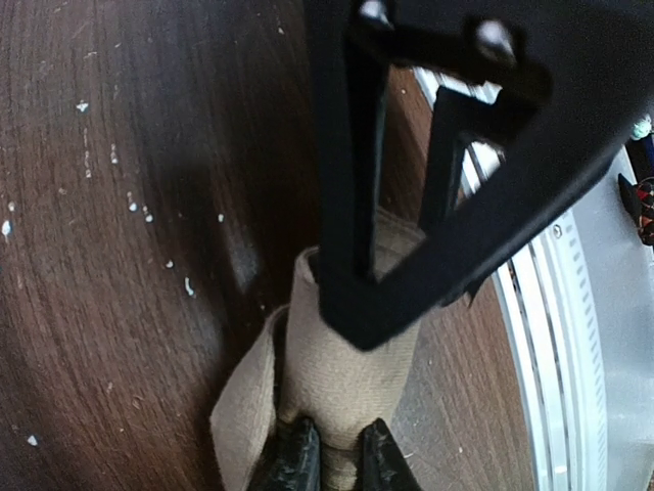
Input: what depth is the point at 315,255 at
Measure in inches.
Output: Close to 3.6 in.
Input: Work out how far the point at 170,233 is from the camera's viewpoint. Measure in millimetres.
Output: The point at 170,233 sits about 94 mm away.
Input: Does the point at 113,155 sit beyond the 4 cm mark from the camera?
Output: Yes.
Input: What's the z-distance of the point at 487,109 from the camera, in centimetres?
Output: 10.4 cm, roughly.
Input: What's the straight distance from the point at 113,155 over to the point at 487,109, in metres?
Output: My estimate is 0.123 m.
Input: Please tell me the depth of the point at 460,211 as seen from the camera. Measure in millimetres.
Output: Somewhere near 52 mm.
